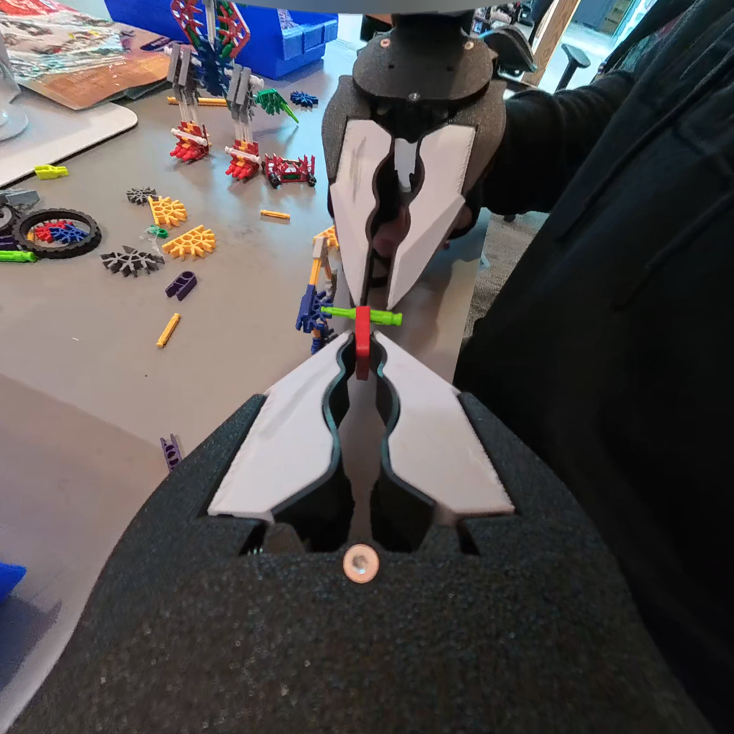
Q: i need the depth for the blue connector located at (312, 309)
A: Looks like 14.4 centimeters.
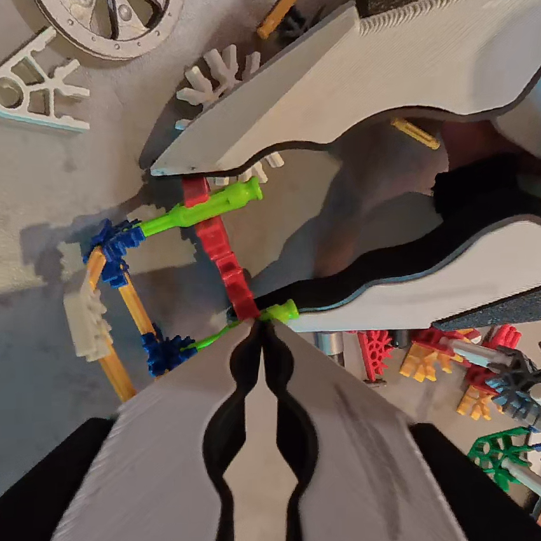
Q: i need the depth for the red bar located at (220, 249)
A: Looks like 15.0 centimeters.
